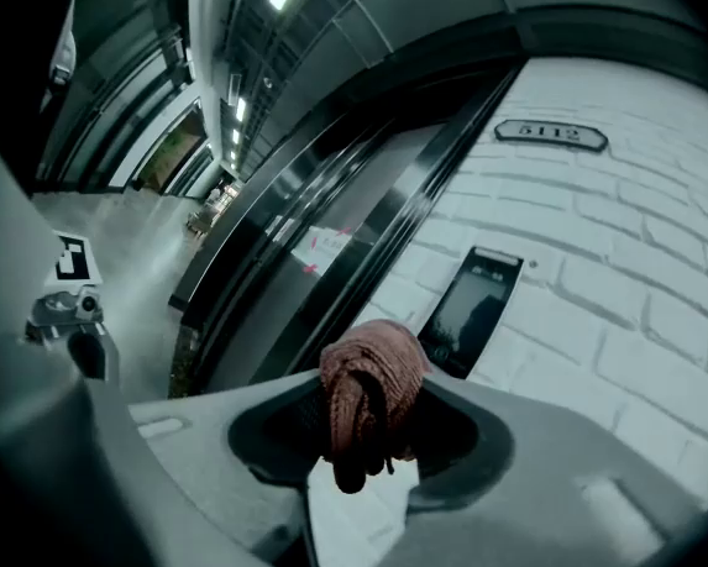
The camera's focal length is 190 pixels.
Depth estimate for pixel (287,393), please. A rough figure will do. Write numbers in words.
seven centimetres
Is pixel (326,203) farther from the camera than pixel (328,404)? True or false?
true
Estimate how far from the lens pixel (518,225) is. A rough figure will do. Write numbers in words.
twenty-one centimetres
